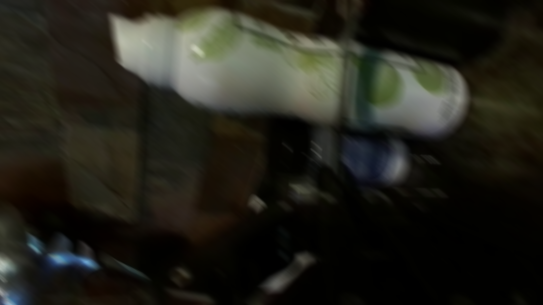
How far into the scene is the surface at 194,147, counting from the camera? roughly 239 millimeters
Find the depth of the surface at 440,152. roughly 216 millimeters
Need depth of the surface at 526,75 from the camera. roughly 168 millimeters
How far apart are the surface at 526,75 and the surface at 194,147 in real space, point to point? roughly 213 millimeters
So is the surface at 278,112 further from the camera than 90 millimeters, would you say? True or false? true
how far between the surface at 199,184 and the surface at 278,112 roughly 130 millimeters
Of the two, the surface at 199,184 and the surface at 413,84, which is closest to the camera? the surface at 413,84
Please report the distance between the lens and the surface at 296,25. roughly 190 millimeters
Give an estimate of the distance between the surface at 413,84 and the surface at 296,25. roughly 78 millimeters
